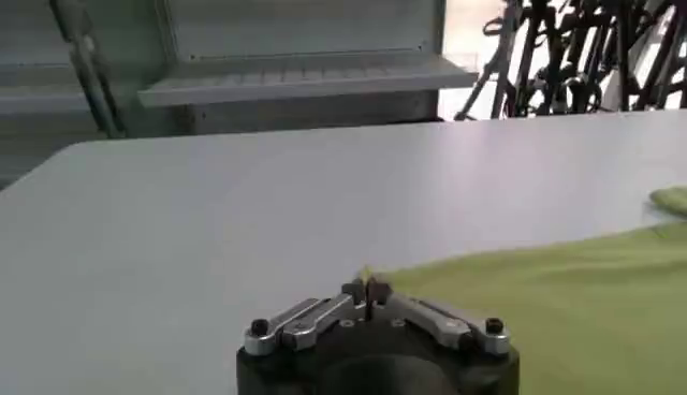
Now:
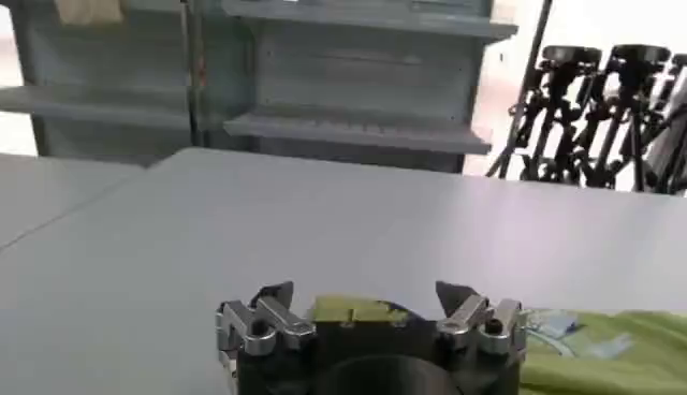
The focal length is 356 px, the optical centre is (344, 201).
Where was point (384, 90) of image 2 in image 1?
[336, 24]
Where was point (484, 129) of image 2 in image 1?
[458, 56]
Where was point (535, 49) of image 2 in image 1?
out of view
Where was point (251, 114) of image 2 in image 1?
[174, 77]
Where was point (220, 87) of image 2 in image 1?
[120, 45]
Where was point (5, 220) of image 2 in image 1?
out of view
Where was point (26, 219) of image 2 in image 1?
out of view
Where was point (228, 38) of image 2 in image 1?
out of view
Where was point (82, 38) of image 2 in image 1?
out of view
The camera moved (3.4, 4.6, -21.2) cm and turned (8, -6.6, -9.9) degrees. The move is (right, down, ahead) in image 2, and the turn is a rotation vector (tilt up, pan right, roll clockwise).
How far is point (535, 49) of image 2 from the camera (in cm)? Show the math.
In image 1: out of view, so can't triangulate
Estimated depth ≈ 95.6 cm
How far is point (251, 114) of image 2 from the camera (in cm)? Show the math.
In image 1: (174, 77)
Lens distortion: small
Without the rotation = (174, 77) rotated by (-8, 6.6, 9.9) degrees = (245, 113)
Disparity in x = 245 - 251 = -6 px, too small to triangulate
Estimated depth ≈ 133.1 cm
